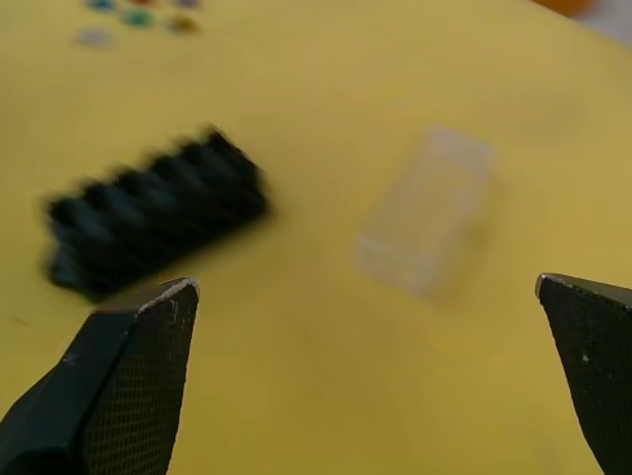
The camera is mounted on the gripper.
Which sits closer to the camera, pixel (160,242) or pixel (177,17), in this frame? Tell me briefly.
Pixel (160,242) is in front.
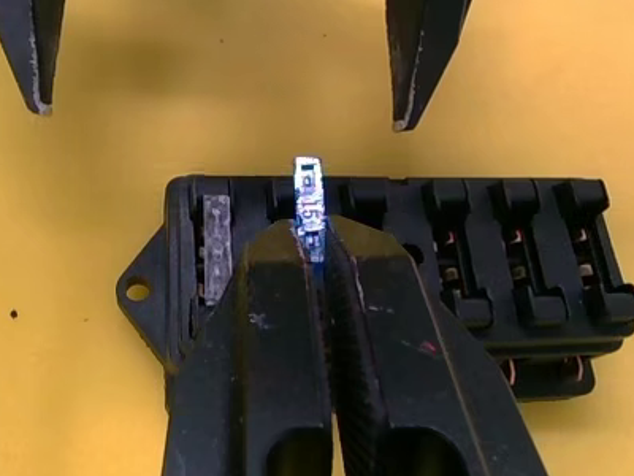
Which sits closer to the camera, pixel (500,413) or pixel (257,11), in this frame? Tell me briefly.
Pixel (500,413) is in front.
